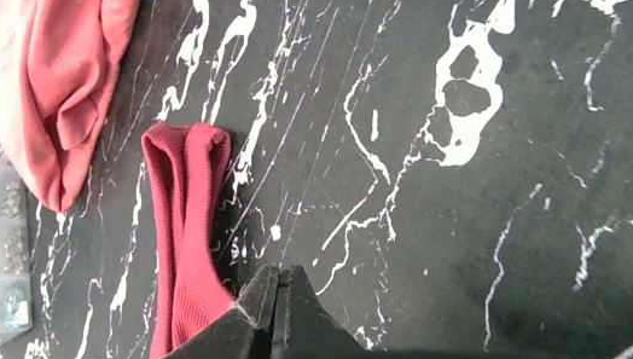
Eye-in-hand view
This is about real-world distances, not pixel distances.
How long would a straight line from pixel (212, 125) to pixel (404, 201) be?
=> about 0.124 metres
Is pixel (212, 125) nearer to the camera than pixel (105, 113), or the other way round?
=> pixel (212, 125)
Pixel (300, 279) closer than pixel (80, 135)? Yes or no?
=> yes
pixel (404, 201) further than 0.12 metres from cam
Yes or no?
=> yes
